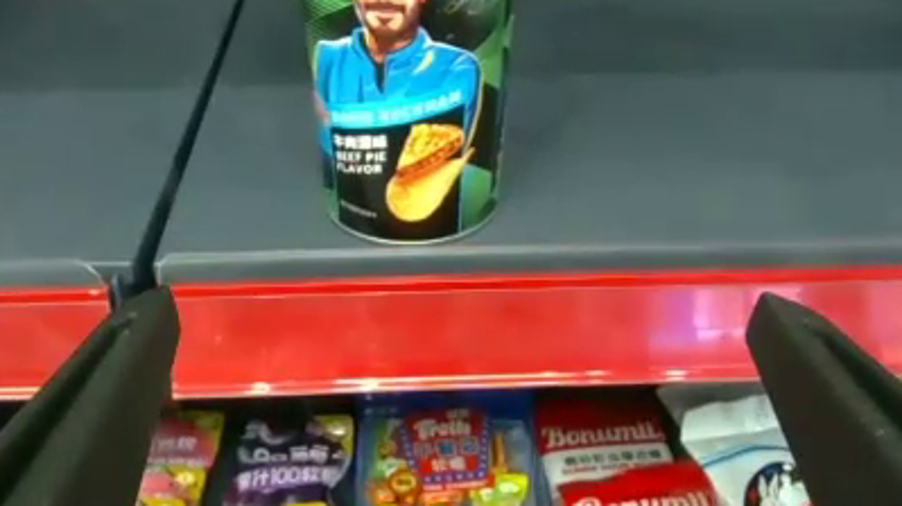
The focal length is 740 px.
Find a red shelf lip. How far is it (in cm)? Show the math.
Pixel: (430, 333)
Opposite edges: (654, 273), (657, 380)
Apparent size = √((657 − 654)² + (380 − 273)²) = 107 px
Real size ≈ 3.6 cm
Distance = focal length × real size ÷ apparent size = 740 × 3.6 ÷ 107 = 24.9 cm
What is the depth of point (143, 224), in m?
0.254
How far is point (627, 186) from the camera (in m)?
0.273
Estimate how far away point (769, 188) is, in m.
0.273
